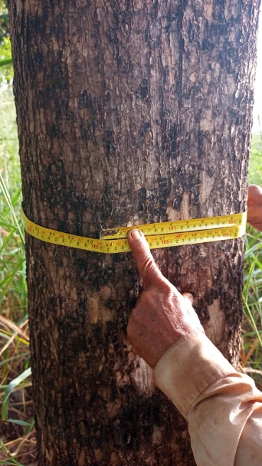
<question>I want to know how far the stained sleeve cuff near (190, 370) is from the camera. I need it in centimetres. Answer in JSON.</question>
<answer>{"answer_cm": 80.7}</answer>
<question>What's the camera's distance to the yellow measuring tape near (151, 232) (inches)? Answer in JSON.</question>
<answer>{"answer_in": 34.6}</answer>
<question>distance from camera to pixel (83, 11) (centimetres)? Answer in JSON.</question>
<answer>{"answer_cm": 79.7}</answer>
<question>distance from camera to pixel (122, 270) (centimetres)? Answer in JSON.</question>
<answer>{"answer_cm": 88.0}</answer>
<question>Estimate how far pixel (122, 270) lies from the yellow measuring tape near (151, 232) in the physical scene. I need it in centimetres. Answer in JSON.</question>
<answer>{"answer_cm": 7.0}</answer>
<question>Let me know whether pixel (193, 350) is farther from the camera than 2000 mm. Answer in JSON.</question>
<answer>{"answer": false}</answer>
